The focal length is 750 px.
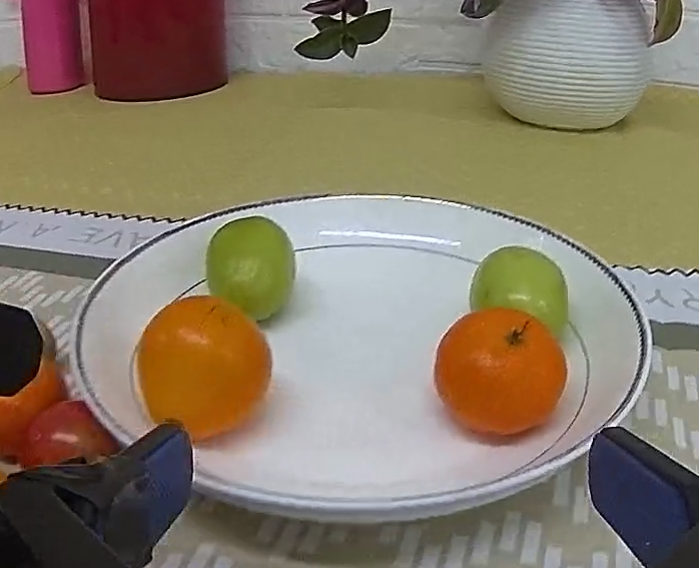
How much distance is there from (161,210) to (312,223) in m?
0.119

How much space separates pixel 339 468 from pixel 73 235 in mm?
237

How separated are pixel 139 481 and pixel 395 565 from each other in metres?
0.117

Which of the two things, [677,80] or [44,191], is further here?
[677,80]

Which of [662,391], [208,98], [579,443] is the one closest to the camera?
[579,443]

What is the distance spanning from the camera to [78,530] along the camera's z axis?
0.078 m

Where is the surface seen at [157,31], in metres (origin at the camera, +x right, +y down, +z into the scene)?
(-0.178, -0.229, 0.643)

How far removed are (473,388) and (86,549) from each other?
6.36 inches

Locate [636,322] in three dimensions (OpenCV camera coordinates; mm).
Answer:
(100, 14, 247)

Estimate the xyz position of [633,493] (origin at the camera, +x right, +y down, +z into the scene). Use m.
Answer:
(0.045, 0.034, 0.110)

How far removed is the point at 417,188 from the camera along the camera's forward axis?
1.472ft

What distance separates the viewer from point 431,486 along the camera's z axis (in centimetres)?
21.5

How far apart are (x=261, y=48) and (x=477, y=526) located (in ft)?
2.085

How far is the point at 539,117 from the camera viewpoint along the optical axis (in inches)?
21.94

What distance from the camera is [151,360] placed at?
0.740 feet

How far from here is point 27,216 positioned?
418 mm

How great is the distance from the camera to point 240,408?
0.230 metres

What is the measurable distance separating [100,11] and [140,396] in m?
0.526

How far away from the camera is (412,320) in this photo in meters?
0.297

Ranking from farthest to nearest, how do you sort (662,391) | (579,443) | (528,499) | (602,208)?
(602,208)
(662,391)
(528,499)
(579,443)

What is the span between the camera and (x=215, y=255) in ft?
0.958

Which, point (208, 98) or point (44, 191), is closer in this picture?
point (44, 191)
